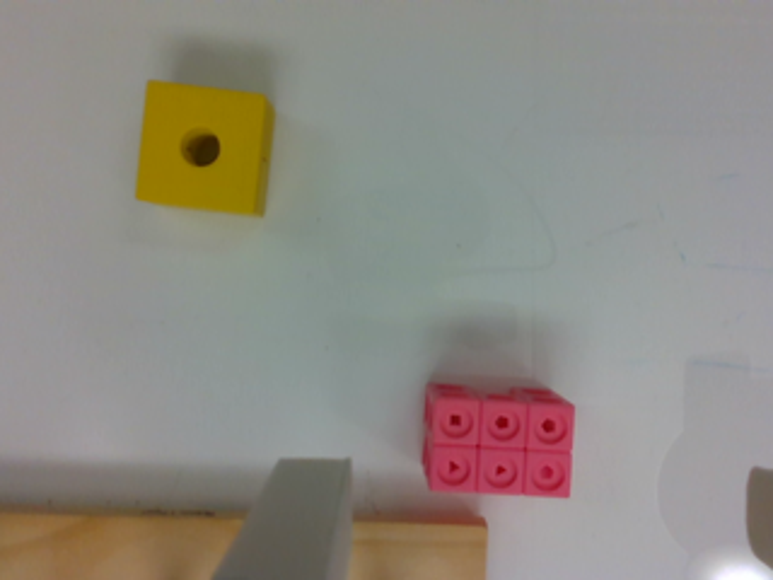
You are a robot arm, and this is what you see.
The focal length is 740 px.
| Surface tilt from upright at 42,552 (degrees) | 88 |
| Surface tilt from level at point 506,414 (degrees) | 11 |
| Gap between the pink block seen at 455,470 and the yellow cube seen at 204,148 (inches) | 5 |
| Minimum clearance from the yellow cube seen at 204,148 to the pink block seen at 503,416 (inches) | 5 |
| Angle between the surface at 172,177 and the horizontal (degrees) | 2 |
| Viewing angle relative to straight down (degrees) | 2 |
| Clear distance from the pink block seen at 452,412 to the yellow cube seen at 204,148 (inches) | 4 |
